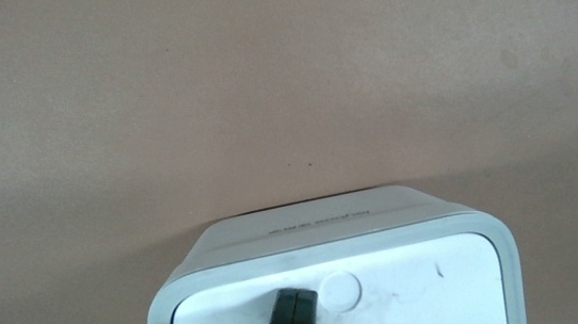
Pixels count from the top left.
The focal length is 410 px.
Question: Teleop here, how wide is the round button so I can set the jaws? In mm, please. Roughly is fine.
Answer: 16 mm

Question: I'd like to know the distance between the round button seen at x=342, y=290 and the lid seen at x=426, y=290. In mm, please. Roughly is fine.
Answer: 32 mm

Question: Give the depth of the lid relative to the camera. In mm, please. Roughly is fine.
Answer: 157 mm

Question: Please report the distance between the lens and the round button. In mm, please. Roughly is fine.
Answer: 155 mm

